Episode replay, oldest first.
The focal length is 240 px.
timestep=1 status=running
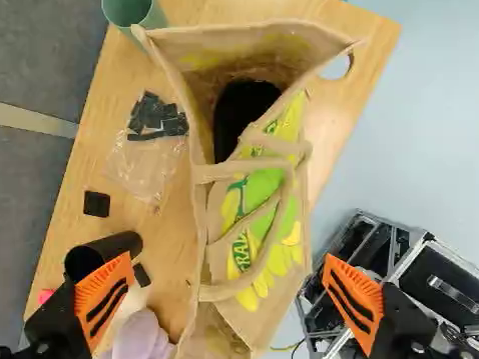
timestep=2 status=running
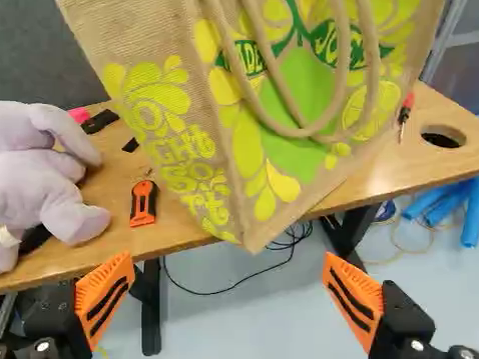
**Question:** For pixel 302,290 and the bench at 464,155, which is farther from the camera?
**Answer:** pixel 302,290

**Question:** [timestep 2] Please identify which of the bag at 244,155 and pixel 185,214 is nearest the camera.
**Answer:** the bag at 244,155

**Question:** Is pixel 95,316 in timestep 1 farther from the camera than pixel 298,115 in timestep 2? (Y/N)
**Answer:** N

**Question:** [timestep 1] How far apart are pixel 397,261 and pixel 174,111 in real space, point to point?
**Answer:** 29.9 inches

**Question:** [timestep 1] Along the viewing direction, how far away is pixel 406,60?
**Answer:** 45.8 inches

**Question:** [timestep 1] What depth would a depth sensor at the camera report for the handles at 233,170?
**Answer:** 10.1 inches

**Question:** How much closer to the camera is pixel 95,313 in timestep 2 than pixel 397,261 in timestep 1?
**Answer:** 23.9 inches

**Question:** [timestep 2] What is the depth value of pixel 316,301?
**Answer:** 35.3 inches

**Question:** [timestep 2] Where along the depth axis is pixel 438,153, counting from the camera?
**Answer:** 18.3 inches

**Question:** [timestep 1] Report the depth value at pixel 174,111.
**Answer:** 21.8 inches

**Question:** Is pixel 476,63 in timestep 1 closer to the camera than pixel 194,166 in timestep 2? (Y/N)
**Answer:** N

